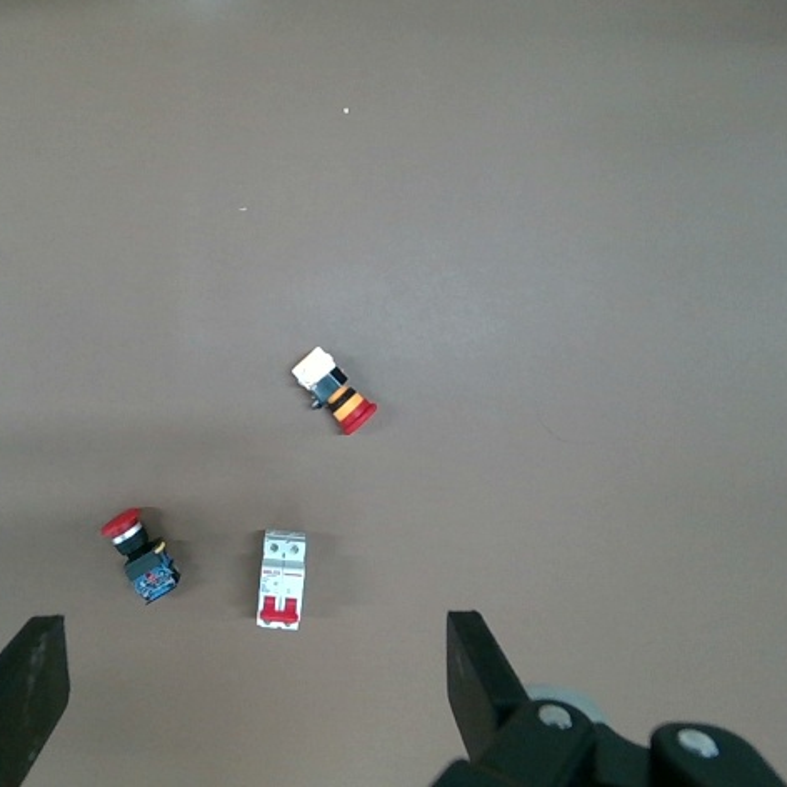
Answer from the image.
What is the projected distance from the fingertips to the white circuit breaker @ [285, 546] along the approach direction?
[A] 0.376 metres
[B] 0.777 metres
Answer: [A]
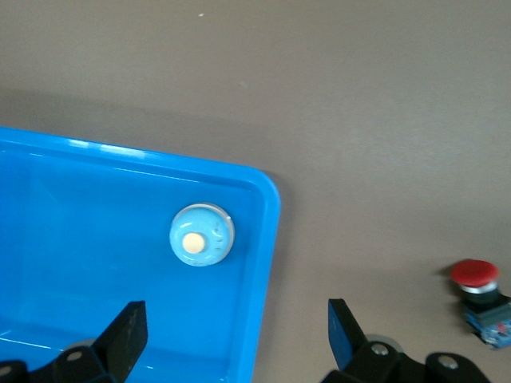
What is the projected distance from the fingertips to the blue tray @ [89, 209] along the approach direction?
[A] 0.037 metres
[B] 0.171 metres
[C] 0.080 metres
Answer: [B]
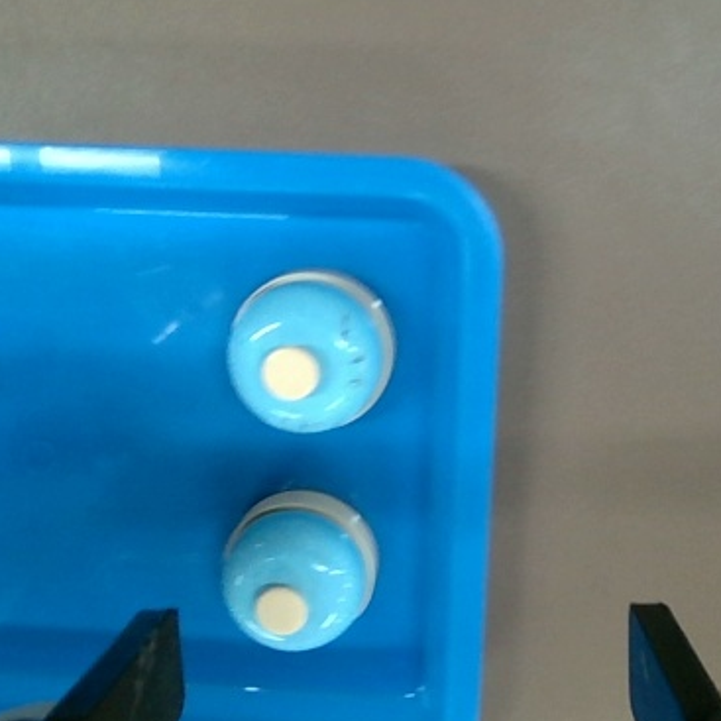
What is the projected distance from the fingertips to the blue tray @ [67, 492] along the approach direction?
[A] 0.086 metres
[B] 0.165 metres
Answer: [B]
